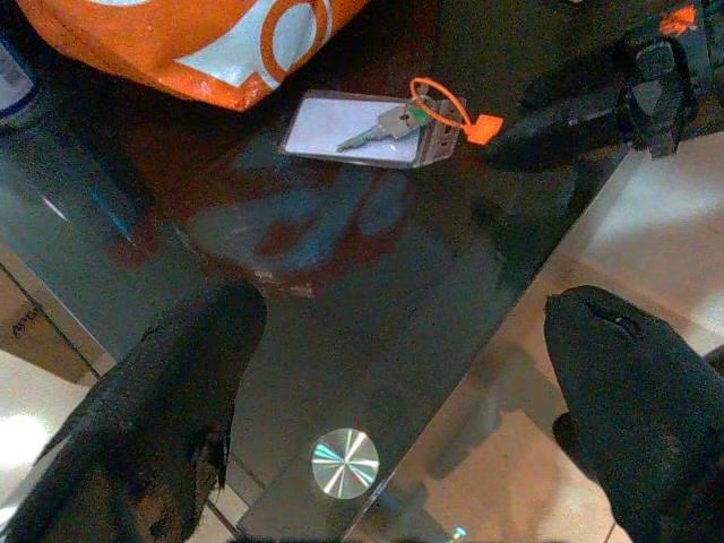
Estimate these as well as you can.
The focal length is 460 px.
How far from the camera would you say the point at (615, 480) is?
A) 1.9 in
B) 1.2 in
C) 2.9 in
C
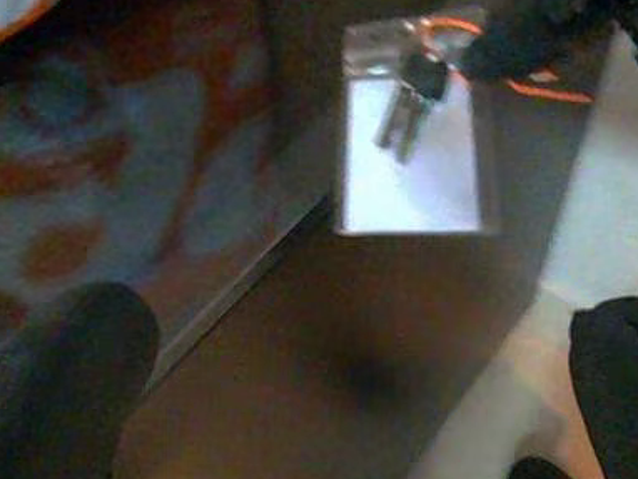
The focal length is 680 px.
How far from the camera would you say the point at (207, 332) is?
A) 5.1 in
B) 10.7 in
B
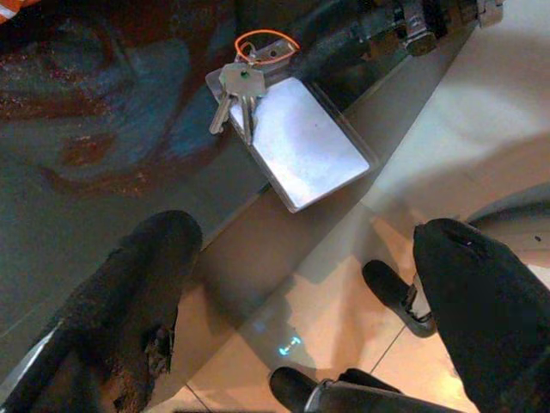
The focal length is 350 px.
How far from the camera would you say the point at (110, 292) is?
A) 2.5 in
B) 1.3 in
A
